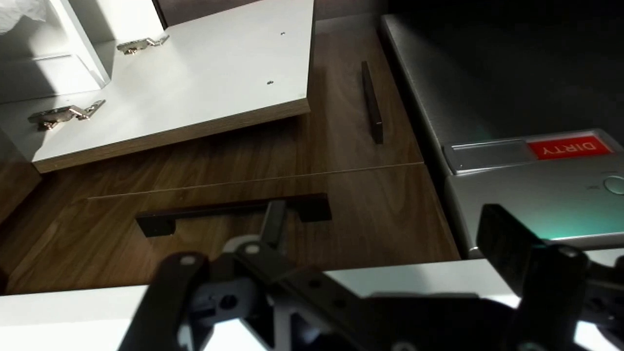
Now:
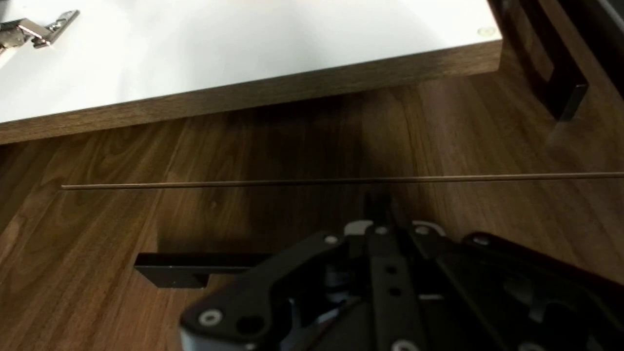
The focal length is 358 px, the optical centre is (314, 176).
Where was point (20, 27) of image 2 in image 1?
[70, 109]
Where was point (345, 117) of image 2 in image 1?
[263, 150]
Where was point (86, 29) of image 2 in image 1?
[109, 108]
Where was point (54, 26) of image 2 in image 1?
[90, 109]
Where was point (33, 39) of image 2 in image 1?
[76, 116]
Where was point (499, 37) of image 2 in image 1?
[305, 96]
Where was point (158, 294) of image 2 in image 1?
[146, 240]
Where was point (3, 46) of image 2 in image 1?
[56, 121]
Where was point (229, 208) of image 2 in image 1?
[190, 198]
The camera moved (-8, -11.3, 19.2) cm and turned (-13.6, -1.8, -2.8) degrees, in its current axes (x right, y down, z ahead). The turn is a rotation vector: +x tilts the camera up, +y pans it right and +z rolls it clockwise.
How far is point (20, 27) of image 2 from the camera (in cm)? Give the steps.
Same point in image 1: (70, 109)
Lens distortion: small
Corrected for the turn = (70, 109) rotated by (13.6, 1.8, 2.8) degrees = (73, 5)
Disparity in x = 73 - 20 = 53 px
Pixels from centre = 73 - 314 = -241 px
Depth = (focal length * move right - pixels from centre * move ahead) / disparity = (358 * (-8) - (-241) * 19.2) / 53 = (-2864 - (-4627.2)) / 53 = 1763.2 / 53 = 33.3 cm
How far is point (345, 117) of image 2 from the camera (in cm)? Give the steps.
Same point in image 1: (263, 150)
Lens distortion: small
Corrected for the turn = (263, 150) rotated by (13.6, 1.8, 2.8) degrees = (276, 59)
Disparity in x = 276 - 345 = -69 px
Pixels from centre = 276 - 314 = -38 px
Depth = (focal length * move right - pixels from centre * move ahead) / disparity = (358 * (-8) - (-38) * 19.2) / (-69) = (-2864 - (-729.6)) / (-69) = -2134.4 / (-69) = 30.9 cm
